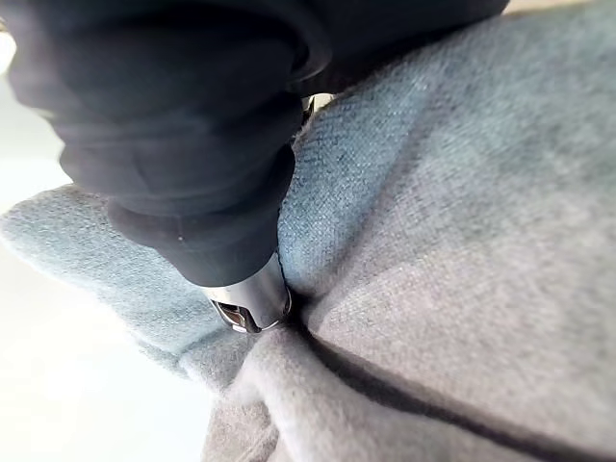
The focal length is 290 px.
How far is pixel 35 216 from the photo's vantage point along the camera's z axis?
7.1 centimetres

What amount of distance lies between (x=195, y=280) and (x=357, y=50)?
2.44 inches

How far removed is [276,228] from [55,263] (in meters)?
0.060

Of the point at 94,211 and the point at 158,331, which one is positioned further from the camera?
the point at 158,331

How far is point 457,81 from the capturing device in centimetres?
6.0

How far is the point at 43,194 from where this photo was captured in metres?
0.072

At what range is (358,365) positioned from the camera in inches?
2.76

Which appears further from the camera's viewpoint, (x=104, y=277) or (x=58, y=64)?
(x=104, y=277)

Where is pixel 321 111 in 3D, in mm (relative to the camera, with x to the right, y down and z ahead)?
(5, -31, 68)

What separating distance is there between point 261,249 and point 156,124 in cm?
3.3

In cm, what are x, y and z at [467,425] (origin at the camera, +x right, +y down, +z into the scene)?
(3.3, 3.7, 5.8)

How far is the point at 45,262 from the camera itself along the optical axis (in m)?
0.075

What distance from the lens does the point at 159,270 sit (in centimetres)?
8.6

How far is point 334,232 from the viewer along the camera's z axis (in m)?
0.070

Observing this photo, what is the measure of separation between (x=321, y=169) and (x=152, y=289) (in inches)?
2.50

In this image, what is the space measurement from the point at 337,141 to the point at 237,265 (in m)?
0.036

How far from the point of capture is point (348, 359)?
7.2 cm

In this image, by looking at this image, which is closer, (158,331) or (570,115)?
(570,115)

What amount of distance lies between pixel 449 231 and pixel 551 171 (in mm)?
20

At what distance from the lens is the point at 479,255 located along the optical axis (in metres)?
0.058

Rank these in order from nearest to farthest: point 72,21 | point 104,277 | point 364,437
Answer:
point 72,21, point 364,437, point 104,277

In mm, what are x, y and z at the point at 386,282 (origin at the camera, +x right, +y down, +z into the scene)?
(20, 9, 66)

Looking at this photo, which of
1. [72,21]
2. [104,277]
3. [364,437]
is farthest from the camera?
[104,277]
